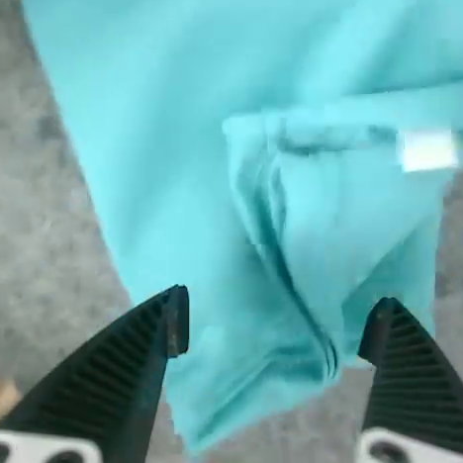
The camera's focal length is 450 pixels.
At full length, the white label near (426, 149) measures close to 2.1 centimetres.
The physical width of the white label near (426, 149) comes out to 1.4 centimetres.
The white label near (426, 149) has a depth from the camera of 15.2 centimetres.
